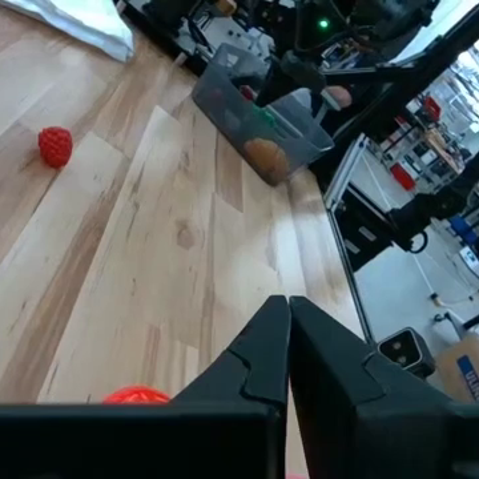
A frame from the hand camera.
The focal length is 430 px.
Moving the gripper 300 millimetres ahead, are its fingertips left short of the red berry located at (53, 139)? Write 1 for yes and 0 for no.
0
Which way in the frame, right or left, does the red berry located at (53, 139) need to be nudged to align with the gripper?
right
